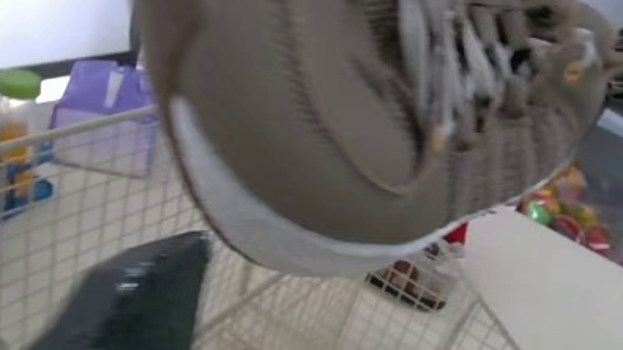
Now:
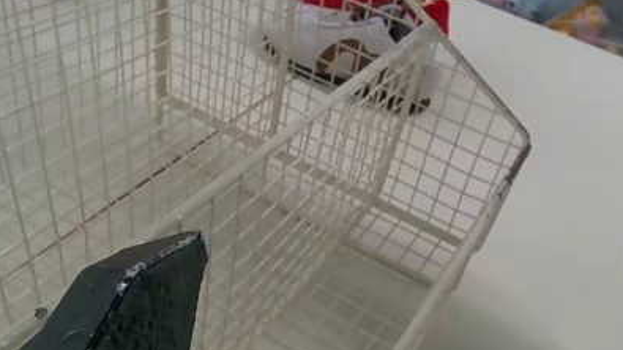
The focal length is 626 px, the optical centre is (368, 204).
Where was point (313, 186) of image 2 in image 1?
out of view
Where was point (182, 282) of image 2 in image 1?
on the gripper
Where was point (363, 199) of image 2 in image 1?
out of view
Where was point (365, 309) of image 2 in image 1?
out of view
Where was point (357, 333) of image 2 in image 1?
out of view
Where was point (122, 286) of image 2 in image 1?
on the gripper
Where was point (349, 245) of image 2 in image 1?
out of view
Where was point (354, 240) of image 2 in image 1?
out of view
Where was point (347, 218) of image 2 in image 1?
out of view
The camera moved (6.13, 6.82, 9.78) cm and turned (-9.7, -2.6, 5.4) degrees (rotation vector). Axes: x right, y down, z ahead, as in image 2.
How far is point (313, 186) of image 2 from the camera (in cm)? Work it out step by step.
Match in image 1: out of view, so can't triangulate
Estimated depth ≈ 37.0 cm
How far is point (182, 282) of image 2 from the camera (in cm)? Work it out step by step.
Match in image 1: it moves with the camera, so can't triangulate
Estimated depth ≈ 8.9 cm
